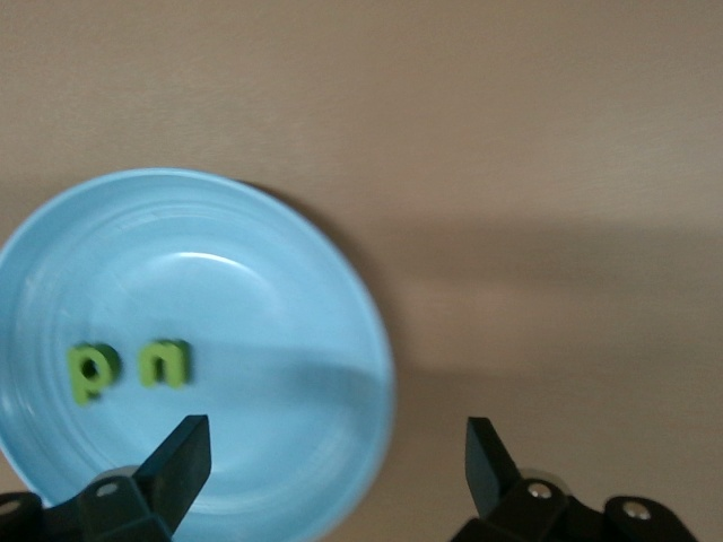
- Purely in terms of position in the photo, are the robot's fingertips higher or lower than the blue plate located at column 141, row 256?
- In the photo, the robot's fingertips appear lower than the blue plate located at column 141, row 256.
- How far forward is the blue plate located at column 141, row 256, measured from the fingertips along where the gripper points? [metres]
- Estimated 0.058 metres.
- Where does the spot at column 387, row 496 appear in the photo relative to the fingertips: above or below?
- In the photo, the spot at column 387, row 496 is below the fingertips.
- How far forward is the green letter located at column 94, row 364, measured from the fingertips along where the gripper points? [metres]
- Estimated 0.065 metres.
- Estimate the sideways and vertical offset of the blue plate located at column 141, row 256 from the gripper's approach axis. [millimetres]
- Shift 101 millimetres left and 67 millimetres up.
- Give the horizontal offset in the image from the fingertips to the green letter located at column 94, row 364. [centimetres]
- Just about 13.2 centimetres left.
